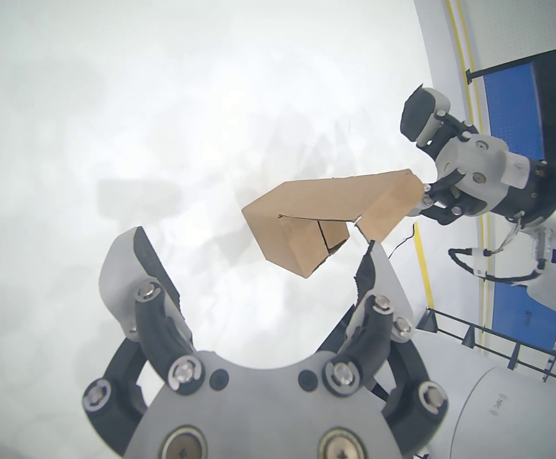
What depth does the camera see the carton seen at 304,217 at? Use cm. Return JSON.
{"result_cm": 17.0}

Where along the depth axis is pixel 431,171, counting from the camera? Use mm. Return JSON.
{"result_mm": 525}

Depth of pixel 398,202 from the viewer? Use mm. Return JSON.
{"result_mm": 150}

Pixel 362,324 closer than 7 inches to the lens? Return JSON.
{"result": true}

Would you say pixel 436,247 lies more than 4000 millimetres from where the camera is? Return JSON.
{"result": false}

